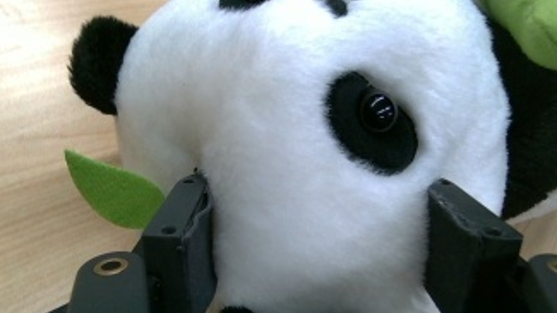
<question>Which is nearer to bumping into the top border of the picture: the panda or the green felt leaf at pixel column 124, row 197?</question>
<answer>the panda</answer>
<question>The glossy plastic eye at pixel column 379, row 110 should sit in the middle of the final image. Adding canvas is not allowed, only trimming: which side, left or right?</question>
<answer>left</answer>
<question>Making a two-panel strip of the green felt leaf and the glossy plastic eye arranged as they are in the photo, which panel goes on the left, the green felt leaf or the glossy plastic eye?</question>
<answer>the green felt leaf</answer>
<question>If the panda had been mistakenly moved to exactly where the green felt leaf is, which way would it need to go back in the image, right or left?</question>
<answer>right</answer>
